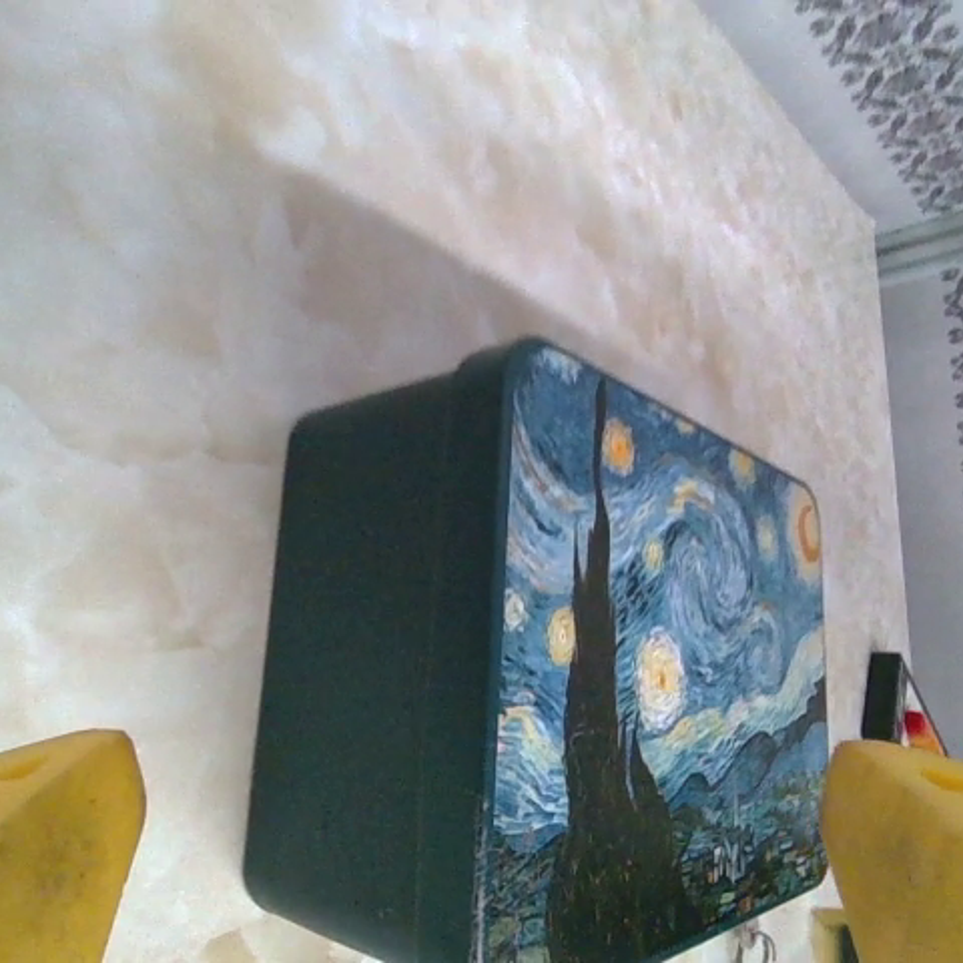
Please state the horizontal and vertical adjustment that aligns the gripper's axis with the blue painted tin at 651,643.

Right 0.039 m, down 0.040 m.

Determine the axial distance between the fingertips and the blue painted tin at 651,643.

0.079 m.

